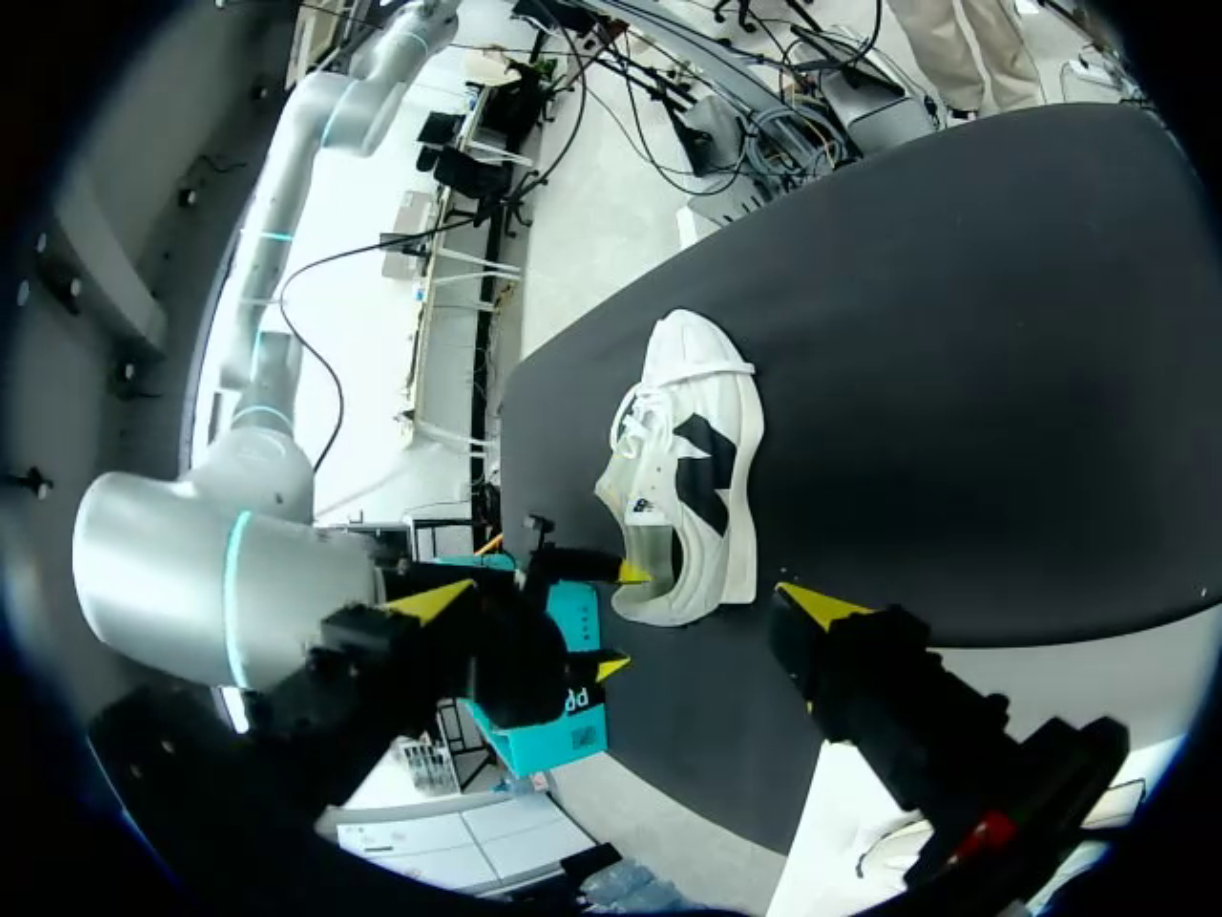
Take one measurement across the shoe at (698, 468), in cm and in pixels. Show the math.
True size ≈ 12.2 cm
Opposite edges: (609, 465), (748, 471)
Size in pixels = √((748 − 609)² + (471 − 465)²) = 139 px
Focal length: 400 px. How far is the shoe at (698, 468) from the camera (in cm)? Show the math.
Depth = focal length × true size / size in pixels = 400 × 12.2 / 139 = 35.1 cm
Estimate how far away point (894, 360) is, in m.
0.243
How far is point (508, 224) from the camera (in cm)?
325.7
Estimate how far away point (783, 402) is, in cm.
32.6
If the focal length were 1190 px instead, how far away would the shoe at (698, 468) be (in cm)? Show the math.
Depth = focal length × true size / size in pixels = 1190 × 12.2 / 139 = 104.4 cm
